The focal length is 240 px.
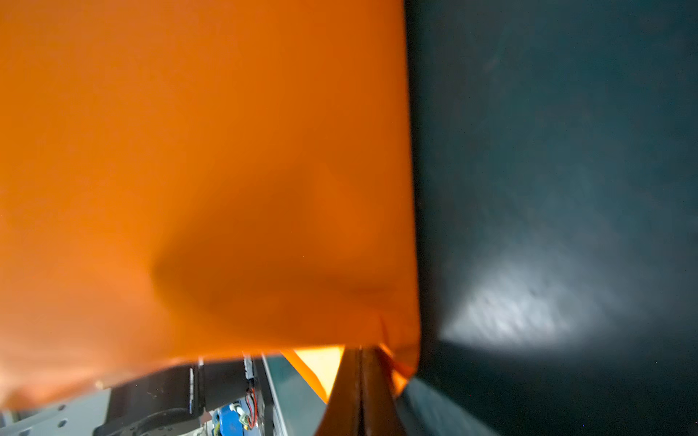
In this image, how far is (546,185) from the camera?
0.05 m

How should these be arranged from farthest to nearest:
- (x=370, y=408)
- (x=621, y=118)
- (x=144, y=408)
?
1. (x=144, y=408)
2. (x=370, y=408)
3. (x=621, y=118)

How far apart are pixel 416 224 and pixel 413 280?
0.02 meters

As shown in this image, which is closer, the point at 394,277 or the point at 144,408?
the point at 394,277

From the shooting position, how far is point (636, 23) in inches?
1.38

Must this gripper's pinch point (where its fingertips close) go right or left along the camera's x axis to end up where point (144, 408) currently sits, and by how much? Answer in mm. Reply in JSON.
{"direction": "left", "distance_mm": 227}

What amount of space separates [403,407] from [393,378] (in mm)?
14

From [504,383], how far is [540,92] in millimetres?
58

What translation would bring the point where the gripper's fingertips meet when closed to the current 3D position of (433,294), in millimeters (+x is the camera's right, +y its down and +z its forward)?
(23, -28, -24)

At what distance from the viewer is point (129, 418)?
0.26 meters

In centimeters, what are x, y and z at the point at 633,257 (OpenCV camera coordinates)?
(4.2, 0.7, 3.7)

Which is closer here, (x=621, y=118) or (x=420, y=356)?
(x=621, y=118)

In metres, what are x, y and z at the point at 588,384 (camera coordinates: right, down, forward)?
(0.040, 0.028, 0.042)

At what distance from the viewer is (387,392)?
6.6 centimetres

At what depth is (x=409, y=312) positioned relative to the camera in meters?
0.07

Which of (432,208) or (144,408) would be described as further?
(144,408)

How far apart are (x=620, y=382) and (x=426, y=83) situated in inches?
2.75

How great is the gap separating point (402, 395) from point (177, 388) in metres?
0.33

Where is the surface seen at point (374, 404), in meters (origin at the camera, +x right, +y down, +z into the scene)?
(0.004, 0.046, 0.062)

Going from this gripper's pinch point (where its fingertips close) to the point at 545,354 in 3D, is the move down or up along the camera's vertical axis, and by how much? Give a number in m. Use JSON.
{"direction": "up", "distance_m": 0.024}

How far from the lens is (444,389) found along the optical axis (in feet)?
0.23

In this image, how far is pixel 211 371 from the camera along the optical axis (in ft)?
1.02

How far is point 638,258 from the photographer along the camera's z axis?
3.6 cm

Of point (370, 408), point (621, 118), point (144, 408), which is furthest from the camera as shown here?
point (144, 408)

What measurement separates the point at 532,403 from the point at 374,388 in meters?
0.04

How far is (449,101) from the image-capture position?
0.06 meters

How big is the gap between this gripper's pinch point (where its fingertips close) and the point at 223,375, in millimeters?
323
